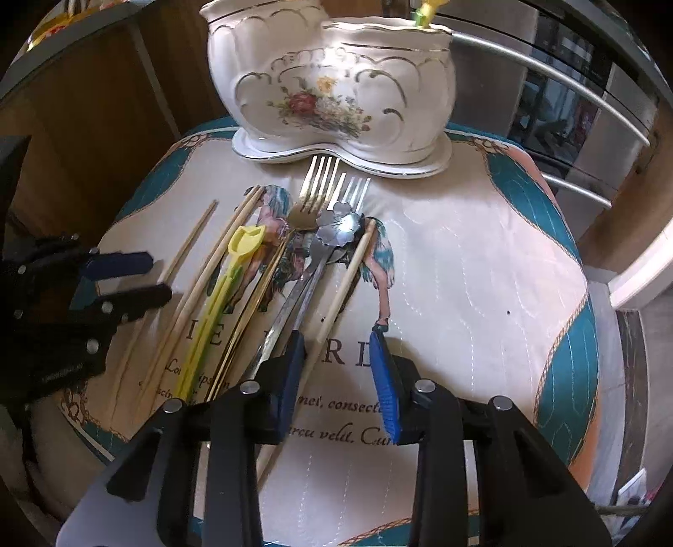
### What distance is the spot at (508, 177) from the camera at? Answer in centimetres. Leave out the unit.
18.0

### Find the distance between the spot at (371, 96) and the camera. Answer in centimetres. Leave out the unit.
11.5

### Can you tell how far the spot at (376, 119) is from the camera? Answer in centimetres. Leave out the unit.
12.8

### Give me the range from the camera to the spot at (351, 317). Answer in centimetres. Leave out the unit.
13.4

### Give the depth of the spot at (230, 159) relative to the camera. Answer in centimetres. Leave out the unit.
21.5

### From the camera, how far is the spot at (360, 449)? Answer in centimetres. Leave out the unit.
10.0

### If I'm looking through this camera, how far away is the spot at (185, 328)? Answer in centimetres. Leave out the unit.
13.6

